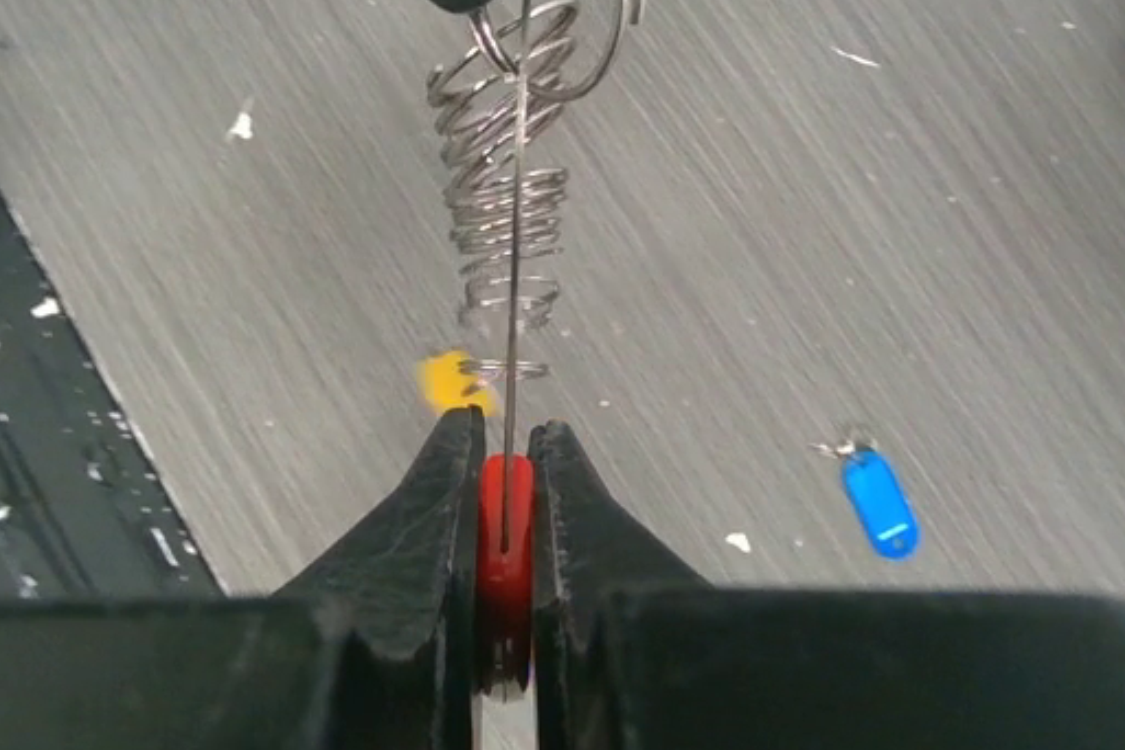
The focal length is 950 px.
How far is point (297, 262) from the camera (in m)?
0.403
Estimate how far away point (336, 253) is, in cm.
40.6
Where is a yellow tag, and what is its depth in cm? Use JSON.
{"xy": [459, 382], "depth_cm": 40.3}
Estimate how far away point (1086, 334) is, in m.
0.454
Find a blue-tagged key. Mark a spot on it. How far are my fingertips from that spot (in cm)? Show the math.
Where the fingertips would meet: pixel (508, 438), depth ≈ 14.9 cm
Blue-tagged key: pixel (871, 485), depth ≈ 41.9 cm
Ahead = object depth − fingertip depth = 41.9 − 14.9 = 27.0 cm
Right of the fingertips ≈ 15.5 cm
Down from the fingertips ≈ 5.4 cm
Total distance = √(ahead² + right² + down²) = √(27.0² + 15.5² + 5.4²) = 31.6 cm
